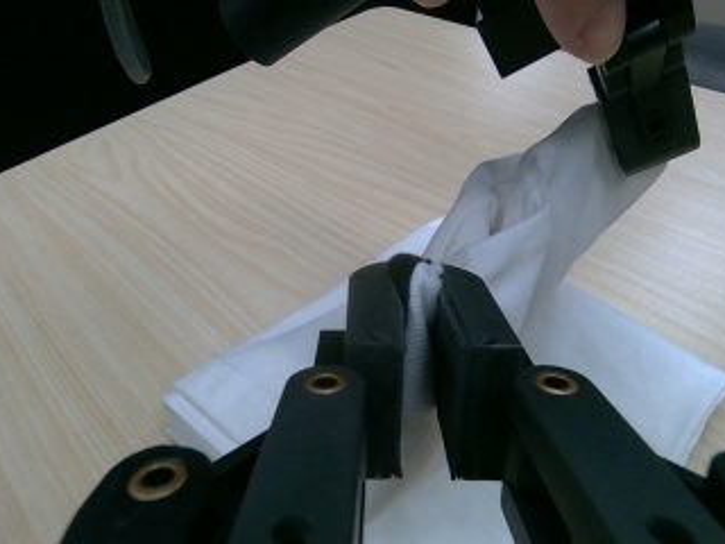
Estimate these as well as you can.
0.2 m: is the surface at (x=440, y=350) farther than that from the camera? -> no
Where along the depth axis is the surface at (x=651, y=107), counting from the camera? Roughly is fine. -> 15 cm or so.
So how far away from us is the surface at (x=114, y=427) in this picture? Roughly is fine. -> Around 21 cm.
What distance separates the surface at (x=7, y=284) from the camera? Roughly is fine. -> Looks like 28 cm.
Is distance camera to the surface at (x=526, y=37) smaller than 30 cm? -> yes
